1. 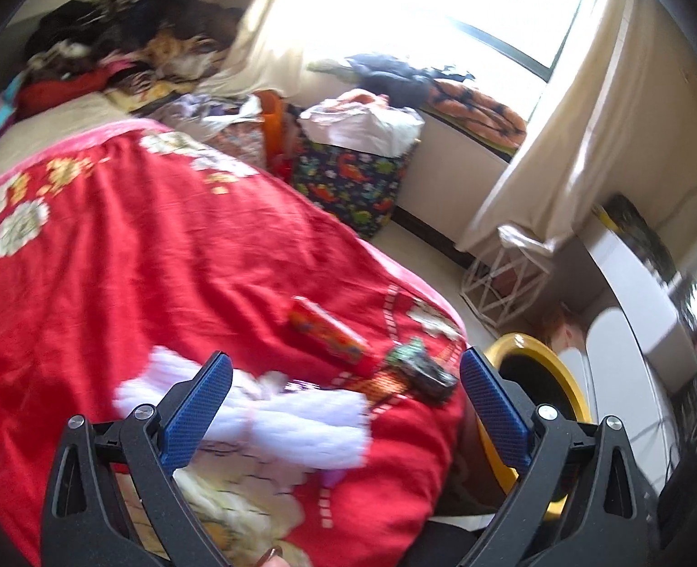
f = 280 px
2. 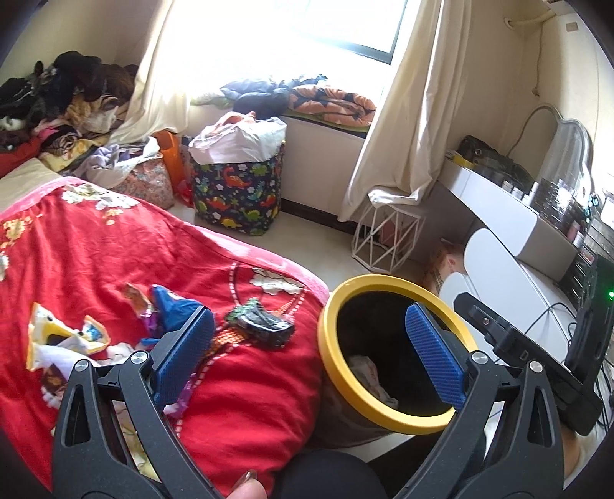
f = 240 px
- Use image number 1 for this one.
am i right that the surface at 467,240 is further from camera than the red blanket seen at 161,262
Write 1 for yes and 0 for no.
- 1
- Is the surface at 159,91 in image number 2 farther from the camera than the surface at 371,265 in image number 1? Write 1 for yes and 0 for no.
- 1
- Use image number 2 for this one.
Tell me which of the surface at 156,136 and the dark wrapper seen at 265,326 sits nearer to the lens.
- the dark wrapper seen at 265,326
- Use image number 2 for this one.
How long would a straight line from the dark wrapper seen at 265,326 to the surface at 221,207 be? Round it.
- about 103 cm
